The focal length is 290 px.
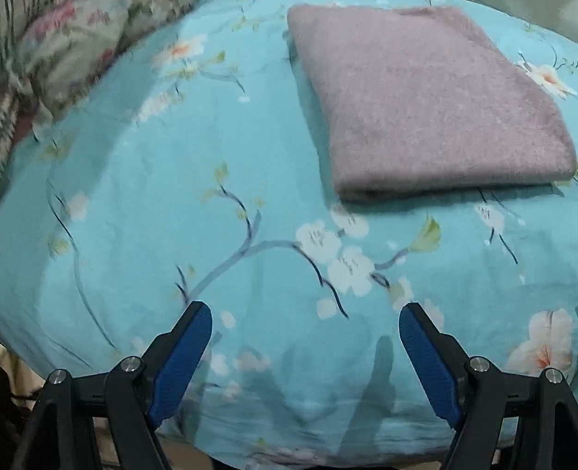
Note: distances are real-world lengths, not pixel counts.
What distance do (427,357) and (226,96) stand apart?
0.275m

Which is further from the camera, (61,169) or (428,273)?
(61,169)

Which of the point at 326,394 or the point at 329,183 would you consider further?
the point at 329,183

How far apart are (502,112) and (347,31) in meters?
0.164

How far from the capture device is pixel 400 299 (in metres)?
0.137

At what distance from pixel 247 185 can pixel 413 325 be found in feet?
0.453

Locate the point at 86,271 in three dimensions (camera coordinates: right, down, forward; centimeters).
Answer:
(-14.6, 2.7, 16.8)

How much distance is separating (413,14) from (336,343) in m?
0.407

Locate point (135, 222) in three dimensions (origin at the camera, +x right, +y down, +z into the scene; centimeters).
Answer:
(-11.1, -0.8, 18.7)

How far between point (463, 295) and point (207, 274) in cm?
14.4

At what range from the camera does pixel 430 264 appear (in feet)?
0.474

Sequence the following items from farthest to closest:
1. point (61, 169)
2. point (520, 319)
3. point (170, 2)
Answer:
point (170, 2)
point (61, 169)
point (520, 319)

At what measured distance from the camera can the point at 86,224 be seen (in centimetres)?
19.3

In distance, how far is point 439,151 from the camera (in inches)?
6.09

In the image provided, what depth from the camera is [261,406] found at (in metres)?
0.124

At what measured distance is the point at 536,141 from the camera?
15.8 centimetres

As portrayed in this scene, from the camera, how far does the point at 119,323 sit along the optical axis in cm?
14.6

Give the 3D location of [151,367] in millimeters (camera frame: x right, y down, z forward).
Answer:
(-42, 40, 74)

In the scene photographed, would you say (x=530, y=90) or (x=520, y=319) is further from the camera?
(x=530, y=90)

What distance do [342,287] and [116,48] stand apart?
1.839ft

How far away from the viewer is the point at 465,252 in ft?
0.476

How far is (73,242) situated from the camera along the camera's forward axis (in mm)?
183

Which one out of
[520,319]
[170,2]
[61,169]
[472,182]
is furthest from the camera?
[170,2]
